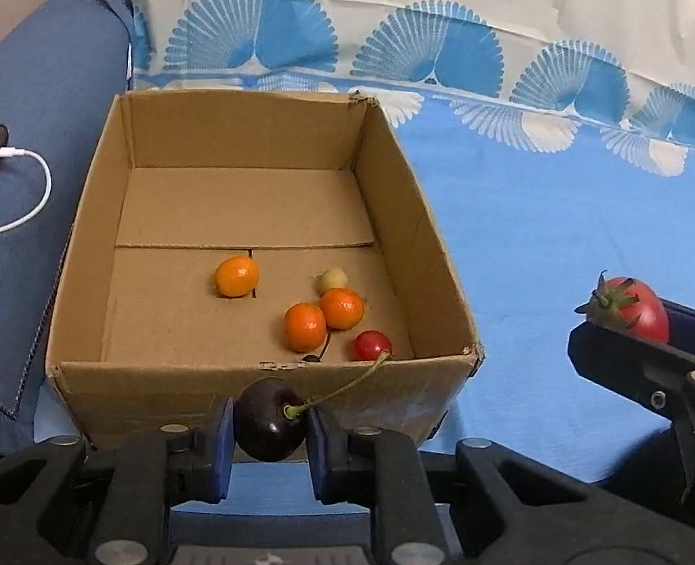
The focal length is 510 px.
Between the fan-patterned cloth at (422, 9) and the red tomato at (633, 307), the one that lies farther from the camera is the fan-patterned cloth.
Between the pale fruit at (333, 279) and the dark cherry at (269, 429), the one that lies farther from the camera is the pale fruit.
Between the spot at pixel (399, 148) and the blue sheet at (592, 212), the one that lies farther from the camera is the blue sheet at (592, 212).
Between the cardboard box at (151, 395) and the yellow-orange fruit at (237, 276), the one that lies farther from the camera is the yellow-orange fruit.
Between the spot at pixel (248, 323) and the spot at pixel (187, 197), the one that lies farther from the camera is the spot at pixel (187, 197).
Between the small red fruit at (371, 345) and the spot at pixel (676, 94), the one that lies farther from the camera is the spot at pixel (676, 94).
